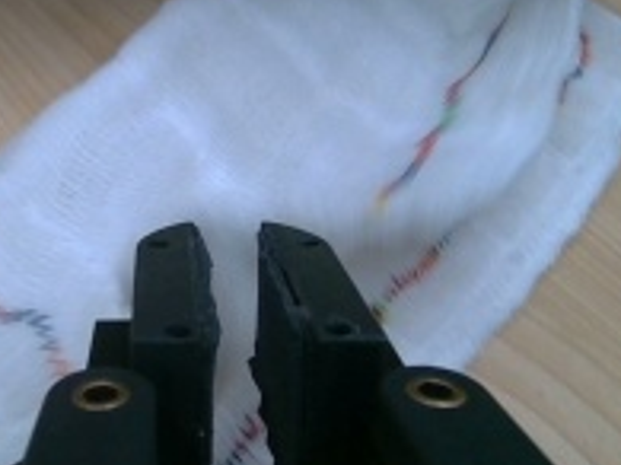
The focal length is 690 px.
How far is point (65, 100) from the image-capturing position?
0.626 ft

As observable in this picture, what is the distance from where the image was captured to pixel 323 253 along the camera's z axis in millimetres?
107

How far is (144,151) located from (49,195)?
0.029 metres

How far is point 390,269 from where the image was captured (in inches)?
7.85

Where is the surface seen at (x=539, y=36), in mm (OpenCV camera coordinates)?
(76, -67, 254)

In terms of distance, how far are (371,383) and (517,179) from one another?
16.5cm

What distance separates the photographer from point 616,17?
302 millimetres

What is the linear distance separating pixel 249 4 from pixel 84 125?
7.8 centimetres

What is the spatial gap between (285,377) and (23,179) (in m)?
0.119

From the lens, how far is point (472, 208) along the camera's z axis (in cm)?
21.8

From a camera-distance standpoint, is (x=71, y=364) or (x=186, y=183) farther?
(x=186, y=183)

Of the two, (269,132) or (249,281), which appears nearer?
(249,281)

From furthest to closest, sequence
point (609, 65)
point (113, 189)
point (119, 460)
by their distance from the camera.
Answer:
point (609, 65) → point (113, 189) → point (119, 460)

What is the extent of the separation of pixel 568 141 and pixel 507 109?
0.029 meters

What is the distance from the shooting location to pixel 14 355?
15.2cm

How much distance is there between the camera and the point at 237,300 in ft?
0.577

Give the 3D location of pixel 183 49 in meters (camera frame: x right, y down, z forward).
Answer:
(-0.040, -0.057, 0.213)

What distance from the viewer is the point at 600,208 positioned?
0.242m

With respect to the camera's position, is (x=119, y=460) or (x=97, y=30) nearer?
(x=119, y=460)

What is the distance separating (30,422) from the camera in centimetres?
14.3

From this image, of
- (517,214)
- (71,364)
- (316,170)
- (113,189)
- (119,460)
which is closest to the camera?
(119,460)

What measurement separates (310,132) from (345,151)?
0.012m

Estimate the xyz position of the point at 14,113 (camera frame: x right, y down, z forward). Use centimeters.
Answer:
(-8.8, -3.6, 19.3)
